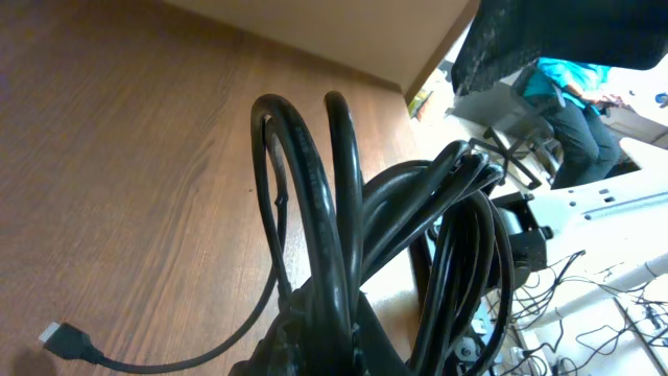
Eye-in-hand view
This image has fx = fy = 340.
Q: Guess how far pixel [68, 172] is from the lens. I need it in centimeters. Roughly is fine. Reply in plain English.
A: The camera is separated from pixel [68, 172] by 38 cm.
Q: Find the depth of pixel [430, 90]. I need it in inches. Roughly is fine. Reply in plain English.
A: Pixel [430, 90] appears at a camera distance of 94 in.
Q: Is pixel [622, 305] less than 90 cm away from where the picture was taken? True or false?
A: false
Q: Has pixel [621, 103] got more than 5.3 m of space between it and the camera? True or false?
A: false
